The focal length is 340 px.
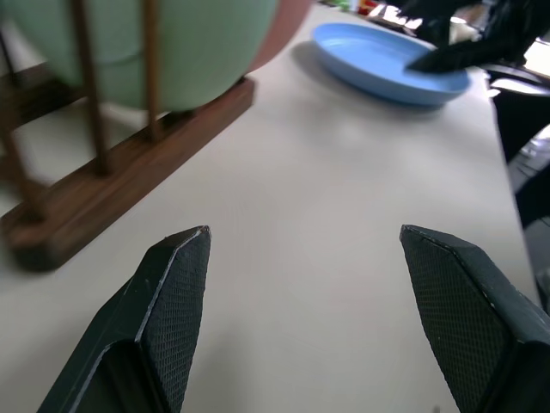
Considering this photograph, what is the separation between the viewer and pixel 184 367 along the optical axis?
0.074 m

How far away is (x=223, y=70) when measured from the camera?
0.175 metres

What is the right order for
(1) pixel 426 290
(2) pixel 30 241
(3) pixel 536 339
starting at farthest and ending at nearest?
(2) pixel 30 241
(1) pixel 426 290
(3) pixel 536 339

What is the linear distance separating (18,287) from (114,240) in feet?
0.133

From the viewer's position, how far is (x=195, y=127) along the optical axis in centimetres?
20.5

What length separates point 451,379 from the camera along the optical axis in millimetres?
74

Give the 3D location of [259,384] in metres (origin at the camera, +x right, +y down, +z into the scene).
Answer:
(-0.006, 0.059, 0.114)

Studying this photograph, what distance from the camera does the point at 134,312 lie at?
61 millimetres

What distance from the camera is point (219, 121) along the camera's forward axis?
230 millimetres

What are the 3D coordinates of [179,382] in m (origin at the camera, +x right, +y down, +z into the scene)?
(-0.020, 0.036, 0.070)

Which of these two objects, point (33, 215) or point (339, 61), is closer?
point (33, 215)

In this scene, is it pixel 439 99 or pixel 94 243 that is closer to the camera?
pixel 94 243

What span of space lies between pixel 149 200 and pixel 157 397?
13.4cm

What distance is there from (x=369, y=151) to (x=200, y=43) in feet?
0.524

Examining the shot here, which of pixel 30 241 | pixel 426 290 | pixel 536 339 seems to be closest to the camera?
pixel 536 339

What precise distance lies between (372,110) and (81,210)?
0.268m

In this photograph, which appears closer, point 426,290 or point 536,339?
point 536,339

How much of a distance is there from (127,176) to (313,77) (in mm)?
246

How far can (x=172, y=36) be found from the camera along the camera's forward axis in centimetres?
14.7

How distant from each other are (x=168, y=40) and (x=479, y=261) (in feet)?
0.483

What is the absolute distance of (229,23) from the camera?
14.7 centimetres

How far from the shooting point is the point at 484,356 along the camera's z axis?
0.063 metres

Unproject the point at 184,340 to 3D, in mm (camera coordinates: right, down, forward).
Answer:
(-20, 29, 75)
